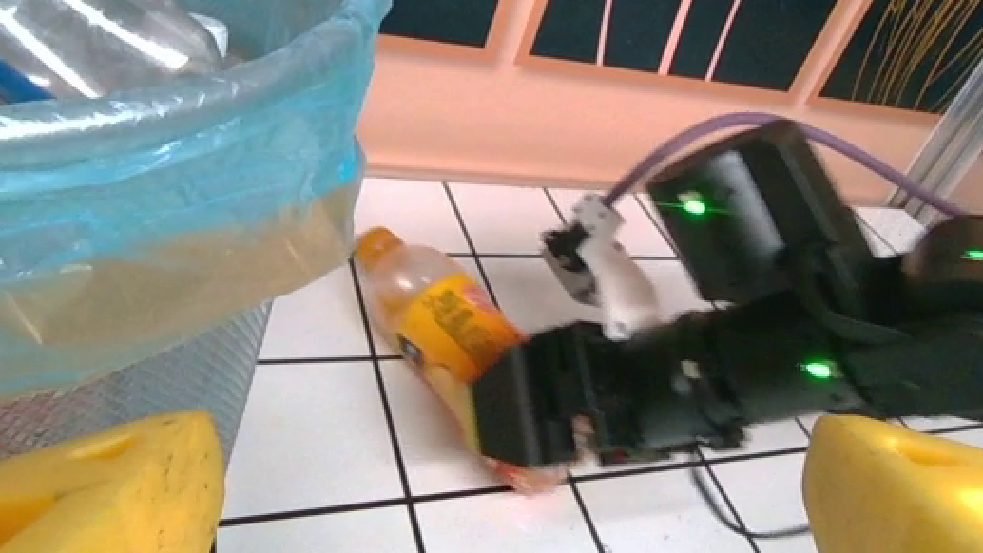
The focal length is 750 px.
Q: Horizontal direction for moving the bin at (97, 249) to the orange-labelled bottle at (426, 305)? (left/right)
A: right
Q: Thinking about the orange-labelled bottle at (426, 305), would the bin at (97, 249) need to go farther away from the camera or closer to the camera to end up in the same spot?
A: farther
